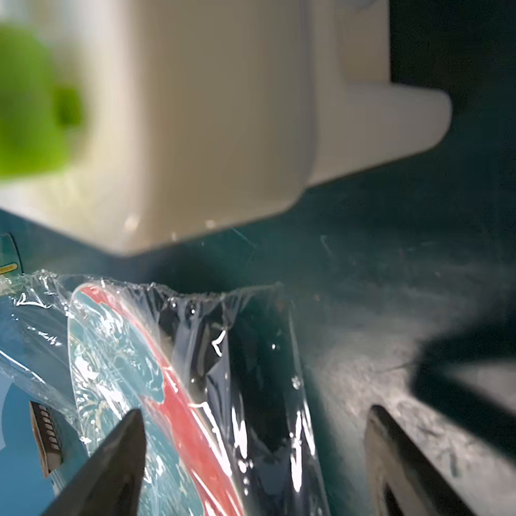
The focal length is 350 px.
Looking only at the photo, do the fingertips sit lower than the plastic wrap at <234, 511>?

No.

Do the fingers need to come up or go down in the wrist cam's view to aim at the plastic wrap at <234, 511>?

Looks like down.

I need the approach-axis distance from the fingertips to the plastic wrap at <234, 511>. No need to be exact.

1 centimetre in the pointing direction.

